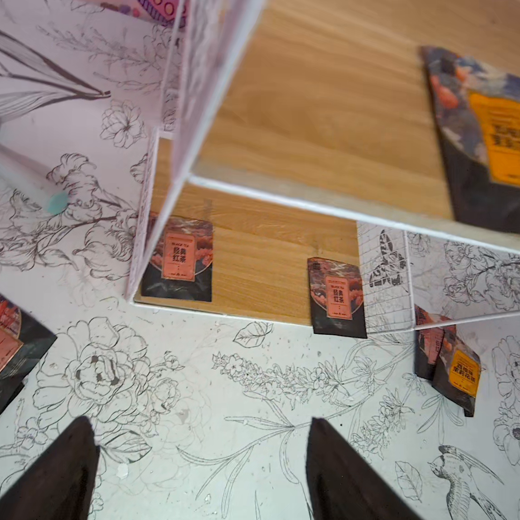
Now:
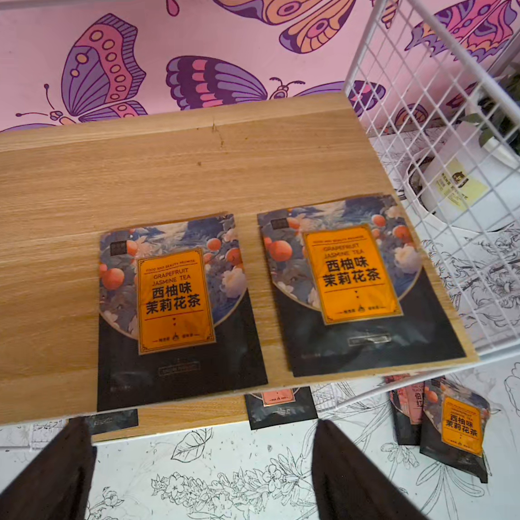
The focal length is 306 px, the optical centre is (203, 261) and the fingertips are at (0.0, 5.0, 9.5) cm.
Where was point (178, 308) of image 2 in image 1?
out of view
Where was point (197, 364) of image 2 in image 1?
out of view
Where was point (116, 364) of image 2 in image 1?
[464, 184]
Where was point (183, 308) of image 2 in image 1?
out of view
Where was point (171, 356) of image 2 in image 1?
[519, 195]
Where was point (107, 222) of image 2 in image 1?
[419, 36]
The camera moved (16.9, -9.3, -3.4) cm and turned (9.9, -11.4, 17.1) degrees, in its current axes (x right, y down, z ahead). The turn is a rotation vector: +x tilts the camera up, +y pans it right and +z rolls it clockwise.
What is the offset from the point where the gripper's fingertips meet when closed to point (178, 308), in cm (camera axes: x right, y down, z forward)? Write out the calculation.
In image 1: out of view, so can't triangulate
Estimated depth ≈ 15.9 cm
Right of the camera = (x − centre x) × depth ÷ focal length = (178 − 203) × 15.9 ÷ 306 = -1.3 cm
Down from the camera = (y − centre y) × depth ÷ focal length = (308 − 261) × 15.9 ÷ 306 = 2.4 cm
Offset = (right, down, depth) − fingertips = (-1.3, 2.4, 15.9) − (0.0, 5.0, 9.5) = (-1.3, -2.6, 6.4) cm
If I closed now, would that point be between the fingertips? no
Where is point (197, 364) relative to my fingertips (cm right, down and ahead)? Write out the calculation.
In image 1: out of view, so can't triangulate
Estimated depth ≈ 14.6 cm
Right of the camera ≈ -0.3 cm
Down from the camera ≈ 4.6 cm
Offset = (right, down, depth) − fingertips = (-0.3, 4.6, 14.6) − (0.0, 5.0, 9.5) = (-0.3, -0.4, 5.1) cm
If I closed now, would that point be between the fingertips? no
